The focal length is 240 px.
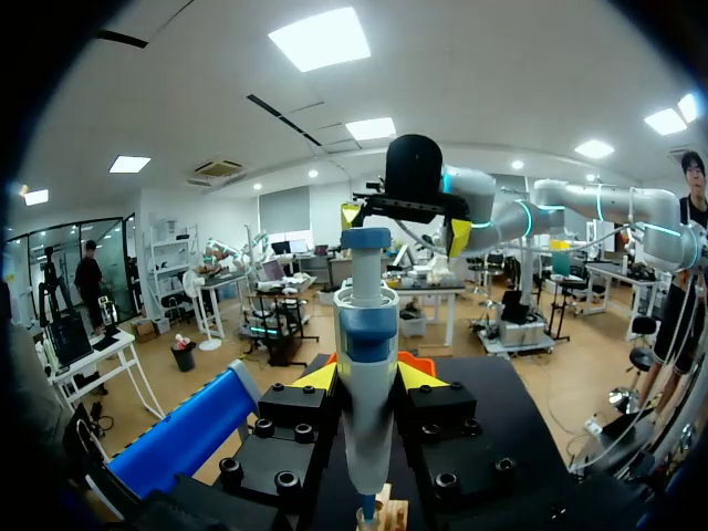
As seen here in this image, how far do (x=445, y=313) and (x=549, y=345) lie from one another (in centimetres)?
164.5

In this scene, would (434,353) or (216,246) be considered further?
(216,246)

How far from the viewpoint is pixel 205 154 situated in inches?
95.56

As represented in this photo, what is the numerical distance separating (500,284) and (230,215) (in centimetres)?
635.4

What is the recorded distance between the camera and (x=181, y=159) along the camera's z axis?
227.9cm

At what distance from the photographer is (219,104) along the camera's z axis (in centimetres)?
144.2

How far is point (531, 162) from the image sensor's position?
3.24 meters

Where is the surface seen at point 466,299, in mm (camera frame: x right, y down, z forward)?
(1721, 385, 3751)

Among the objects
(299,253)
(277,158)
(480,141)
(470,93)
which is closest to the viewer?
(470,93)

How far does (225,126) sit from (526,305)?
144.65 inches

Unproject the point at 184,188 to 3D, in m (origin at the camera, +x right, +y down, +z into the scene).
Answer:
(-3.698, -1.800, 3.480)

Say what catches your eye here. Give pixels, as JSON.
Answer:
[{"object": "pipette", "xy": [365, 366]}]

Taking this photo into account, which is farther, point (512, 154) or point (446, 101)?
point (512, 154)

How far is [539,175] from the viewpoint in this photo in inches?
158.94

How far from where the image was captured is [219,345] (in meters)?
2.43

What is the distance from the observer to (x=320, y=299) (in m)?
4.03

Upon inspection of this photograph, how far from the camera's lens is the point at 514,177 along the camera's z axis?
4413 mm

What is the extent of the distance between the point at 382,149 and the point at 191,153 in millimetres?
2925
